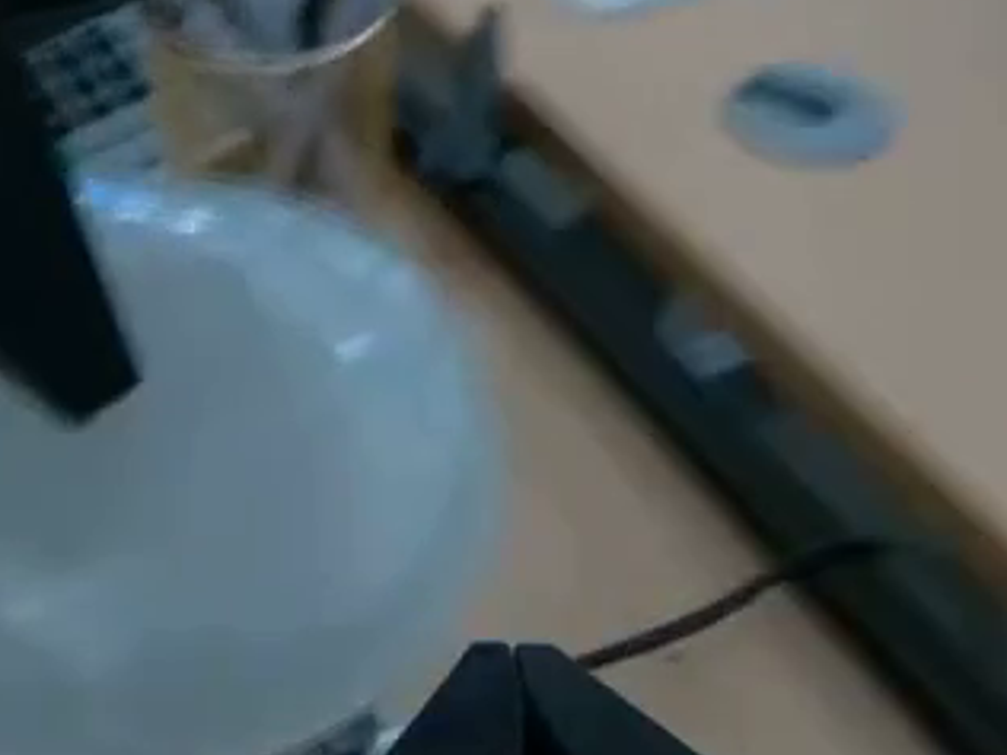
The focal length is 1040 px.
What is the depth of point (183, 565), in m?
0.138
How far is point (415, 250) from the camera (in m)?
0.403
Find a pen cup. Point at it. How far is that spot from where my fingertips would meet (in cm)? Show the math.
Where the fingertips would meet: at (510, 677), depth ~ 10.9 cm
Pen cup: at (275, 113), depth ~ 32.9 cm
Ahead = object depth - fingertip depth = 32.9 - 10.9 = 22.0 cm
Right of the fingertips ~ -5.3 cm
Down from the fingertips ~ -14.2 cm
Distance = sqrt(ahead**2 + right**2 + down**2) = sqrt(22.0**2 + (-5.3)**2 + (-14.2)**2) = 26.7 cm
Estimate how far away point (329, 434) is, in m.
0.146
